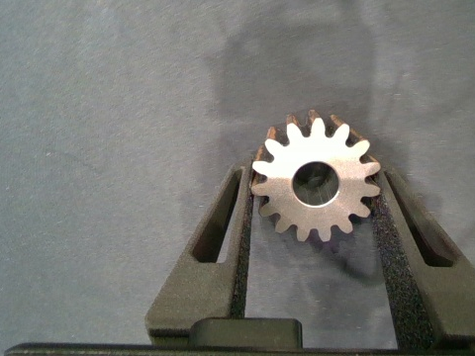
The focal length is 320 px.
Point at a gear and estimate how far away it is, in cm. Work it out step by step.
Position in the image: (306, 199)
Endpoints: (293, 224), (342, 122)
Size in pixels = √((342 − 293)² + (224 − 122)²) = 113 px
True size ≈ 3.8 cm
Depth = focal length × true size ÷ size in pixels = 320 × 3.8 ÷ 113 = 10.8 cm
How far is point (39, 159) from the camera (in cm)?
13.0
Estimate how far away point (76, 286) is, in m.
0.148
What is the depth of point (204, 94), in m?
0.122
